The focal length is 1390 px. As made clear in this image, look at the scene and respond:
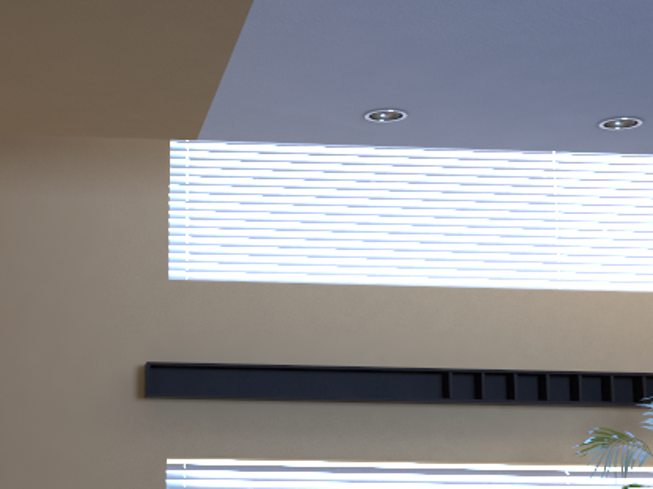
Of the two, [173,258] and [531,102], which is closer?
[531,102]

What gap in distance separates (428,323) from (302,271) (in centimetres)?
93

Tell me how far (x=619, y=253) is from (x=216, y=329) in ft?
9.67

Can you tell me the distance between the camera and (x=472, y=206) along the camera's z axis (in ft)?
32.5

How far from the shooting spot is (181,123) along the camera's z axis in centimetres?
717

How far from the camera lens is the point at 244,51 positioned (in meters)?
6.07

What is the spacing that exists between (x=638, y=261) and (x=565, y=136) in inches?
108

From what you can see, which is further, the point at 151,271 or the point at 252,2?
the point at 151,271

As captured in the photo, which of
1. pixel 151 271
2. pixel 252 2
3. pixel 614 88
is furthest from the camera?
pixel 151 271

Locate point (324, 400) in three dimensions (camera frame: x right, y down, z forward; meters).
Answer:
(-0.02, 0.99, 8.93)

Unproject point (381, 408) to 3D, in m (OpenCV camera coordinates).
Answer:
(0.35, 1.06, 9.14)

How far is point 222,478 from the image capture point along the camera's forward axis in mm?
9190

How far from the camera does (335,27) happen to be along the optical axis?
5806mm

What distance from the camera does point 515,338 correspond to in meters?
9.40

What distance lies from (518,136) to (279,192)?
8.17 feet

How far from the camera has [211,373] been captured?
8932 mm

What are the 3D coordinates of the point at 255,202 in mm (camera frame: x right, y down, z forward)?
(-487, -291, 9592)

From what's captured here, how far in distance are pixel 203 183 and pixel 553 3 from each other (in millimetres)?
4324

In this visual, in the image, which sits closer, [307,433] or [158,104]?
[158,104]

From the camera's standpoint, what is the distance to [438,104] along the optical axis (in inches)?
273

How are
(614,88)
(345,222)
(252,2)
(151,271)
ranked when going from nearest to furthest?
(252,2)
(614,88)
(151,271)
(345,222)

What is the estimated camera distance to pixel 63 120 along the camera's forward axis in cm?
707

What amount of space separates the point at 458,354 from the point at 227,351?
1.52 m
